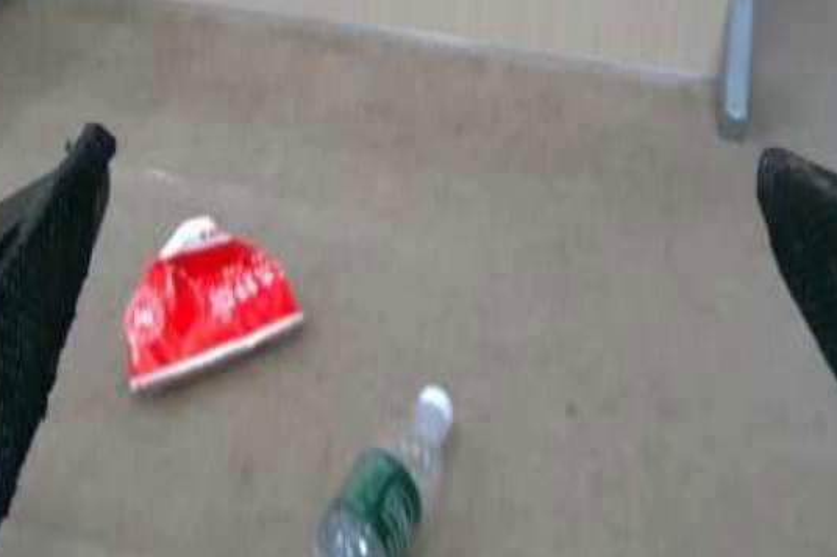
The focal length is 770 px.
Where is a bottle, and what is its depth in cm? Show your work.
Position in the image: (364, 534)
Endpoints: (342, 485), (418, 521)
Size in the image = √((418 - 342)² + (521 - 485)²) = 84 px
Physical size ≈ 5.8 cm
Depth = focal length · physical size / size in the image = 770 · 5.8 / 84 = 53.2 cm
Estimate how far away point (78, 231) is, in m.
0.11
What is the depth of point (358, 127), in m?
1.03
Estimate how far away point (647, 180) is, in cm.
95.5
